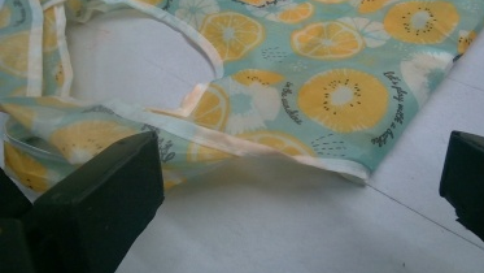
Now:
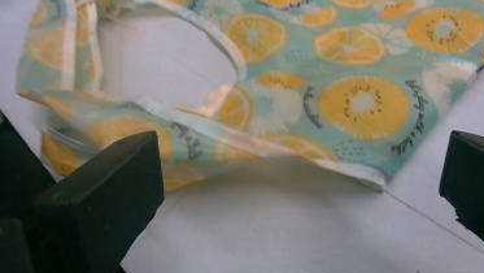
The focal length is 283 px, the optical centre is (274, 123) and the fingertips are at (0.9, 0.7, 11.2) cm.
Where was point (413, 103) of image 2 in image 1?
[392, 94]
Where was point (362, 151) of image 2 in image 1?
[343, 145]
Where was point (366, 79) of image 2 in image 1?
[345, 73]
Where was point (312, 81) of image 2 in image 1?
[290, 77]
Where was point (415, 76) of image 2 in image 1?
[393, 67]
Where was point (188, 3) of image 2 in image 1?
[162, 3]
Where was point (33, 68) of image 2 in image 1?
out of view
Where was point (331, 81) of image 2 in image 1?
[310, 76]
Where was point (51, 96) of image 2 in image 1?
[12, 103]
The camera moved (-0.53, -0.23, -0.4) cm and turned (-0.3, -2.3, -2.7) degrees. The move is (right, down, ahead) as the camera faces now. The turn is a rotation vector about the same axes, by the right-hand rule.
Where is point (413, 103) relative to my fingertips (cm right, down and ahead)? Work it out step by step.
Same point in image 1: (392, 94)
Lens distortion: small
With the camera's turn undone = (392, 94) rotated by (0.3, 2.3, 2.7) degrees = (407, 98)
Disparity in x = 407 - 413 = -6 px, too small to triangulate
Depth ≈ 15.9 cm
Right of the camera = (x - centre x) × depth / focal length = (413 - 274) × 15.9 / 283 = 7.8 cm
Down from the camera = (y - centre y) × depth / focal length = (103 - 123) × 15.9 / 283 = -1.1 cm
From the fingertips = (right, down, depth) - fingertips = (7.8, -1.1, 15.9) - (0.9, 0.7, 11.2) = (6.9, -1.8, 4.7) cm
Would the fingertips close on that exact spot? no
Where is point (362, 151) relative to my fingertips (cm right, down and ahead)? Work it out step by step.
Same point in image 1: (343, 145)
Lens distortion: small
With the camera's turn undone = (343, 145) rotated by (0.3, 2.3, 2.7) degrees = (354, 147)
Disparity in x = 354 - 362 = -8 px, too small to triangulate
Depth ≈ 13.9 cm
Right of the camera = (x - centre x) × depth / focal length = (362 - 274) × 13.9 / 283 = 4.3 cm
Down from the camera = (y - centre y) × depth / focal length = (151 - 123) × 13.9 / 283 = 1.4 cm
From the fingertips = (right, down, depth) - fingertips = (4.3, 1.4, 13.9) - (0.9, 0.7, 11.2) = (3.4, 0.7, 2.7) cm
Would the fingertips close on that exact spot? no
